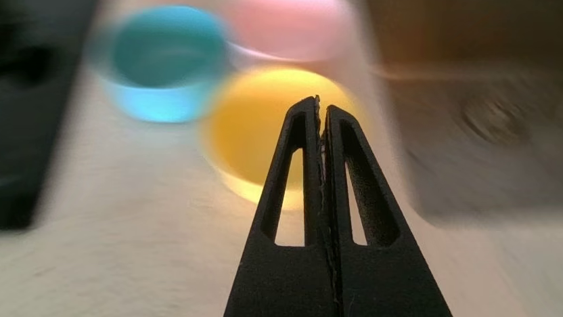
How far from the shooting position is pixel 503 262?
322 mm

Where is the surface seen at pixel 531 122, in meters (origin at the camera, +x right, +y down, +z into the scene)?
(0.232, -0.034, 0.408)

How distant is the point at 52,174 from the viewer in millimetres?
361

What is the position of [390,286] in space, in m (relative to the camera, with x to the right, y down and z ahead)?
(0.019, 0.023, 0.079)

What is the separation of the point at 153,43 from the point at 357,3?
24.2cm

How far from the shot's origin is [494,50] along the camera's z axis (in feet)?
1.557

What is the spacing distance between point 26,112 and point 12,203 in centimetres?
9.7

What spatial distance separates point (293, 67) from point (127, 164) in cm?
16.9

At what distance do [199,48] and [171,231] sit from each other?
0.589ft

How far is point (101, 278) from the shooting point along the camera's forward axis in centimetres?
30.8

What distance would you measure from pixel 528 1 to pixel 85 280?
57.3 centimetres

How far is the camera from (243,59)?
1.298 ft

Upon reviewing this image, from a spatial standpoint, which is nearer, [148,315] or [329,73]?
[148,315]

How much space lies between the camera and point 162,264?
31.7cm

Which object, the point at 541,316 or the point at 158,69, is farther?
the point at 158,69

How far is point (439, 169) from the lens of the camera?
37.2cm

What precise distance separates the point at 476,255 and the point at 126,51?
343mm

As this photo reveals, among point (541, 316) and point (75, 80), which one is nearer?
point (541, 316)

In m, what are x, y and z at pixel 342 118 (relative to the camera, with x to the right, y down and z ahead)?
(0.016, -0.011, 0.116)

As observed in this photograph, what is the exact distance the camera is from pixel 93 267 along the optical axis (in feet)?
1.028

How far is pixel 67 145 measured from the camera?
0.383 m
